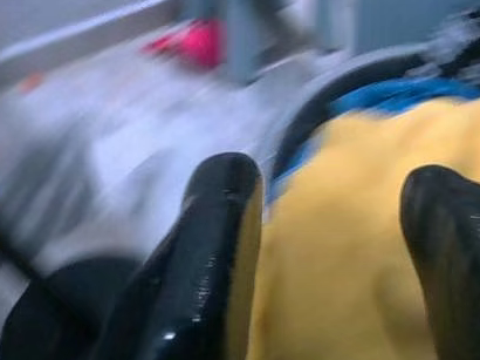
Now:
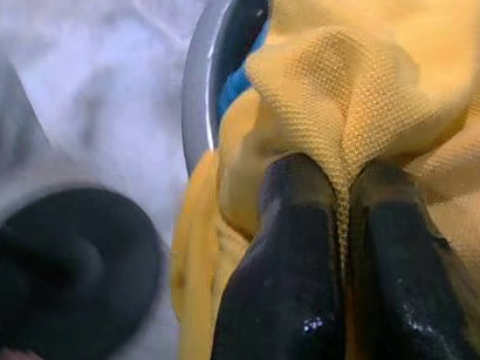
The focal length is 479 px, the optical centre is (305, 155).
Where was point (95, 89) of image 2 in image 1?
[153, 166]
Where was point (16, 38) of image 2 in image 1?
[96, 114]
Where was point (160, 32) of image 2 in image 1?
[218, 124]
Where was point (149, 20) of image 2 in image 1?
[209, 113]
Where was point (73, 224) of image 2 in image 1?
[111, 285]
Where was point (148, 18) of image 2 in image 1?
[209, 110]
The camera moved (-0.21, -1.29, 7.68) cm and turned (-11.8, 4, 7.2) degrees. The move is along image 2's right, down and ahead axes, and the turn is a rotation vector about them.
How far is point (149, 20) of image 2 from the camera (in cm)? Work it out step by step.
In image 1: (209, 113)
Lens distortion: small
With the camera's turn undone = (209, 113) rotated by (11.8, -4, -7.2) degrees = (158, 24)
Parallax in x = 158 - 149 = 9 px, too small to triangulate
Depth: about 100.0 cm
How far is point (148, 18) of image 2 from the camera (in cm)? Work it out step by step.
In image 1: (209, 110)
Lens distortion: small
With the camera's turn undone = (209, 110) rotated by (11.8, -4, -7.2) degrees = (157, 21)
Parallax in x = 157 - 148 = 9 px, too small to triangulate
Depth: about 100.3 cm
